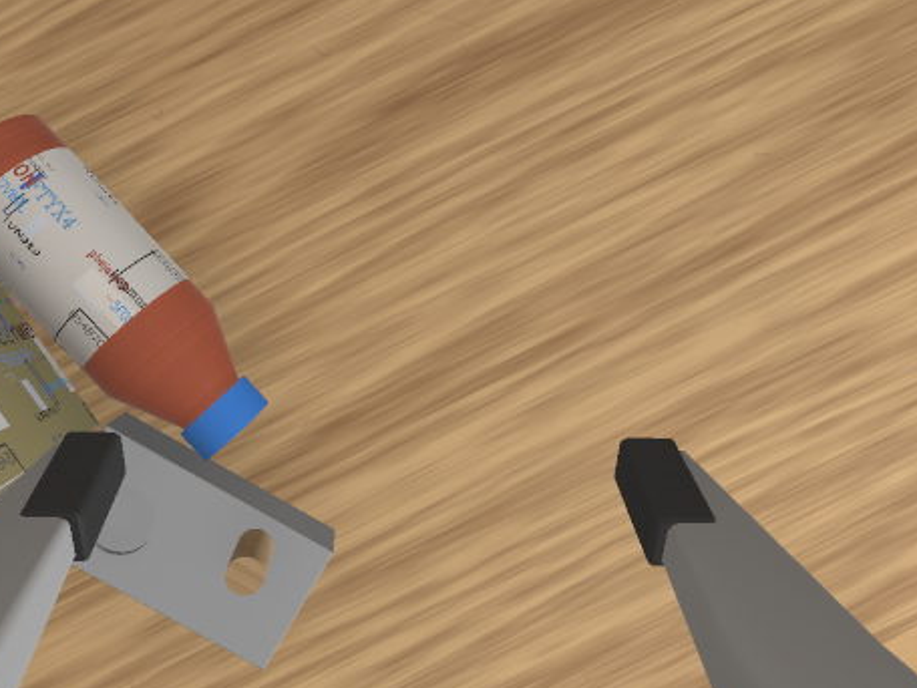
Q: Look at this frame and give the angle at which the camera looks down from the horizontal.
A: 81 degrees
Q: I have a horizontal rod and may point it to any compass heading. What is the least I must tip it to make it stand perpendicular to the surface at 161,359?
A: 66 degrees
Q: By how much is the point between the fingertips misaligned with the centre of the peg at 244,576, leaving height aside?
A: 3 inches
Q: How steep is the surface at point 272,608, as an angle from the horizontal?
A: 0 degrees
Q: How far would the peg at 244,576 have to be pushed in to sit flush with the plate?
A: 1 inch
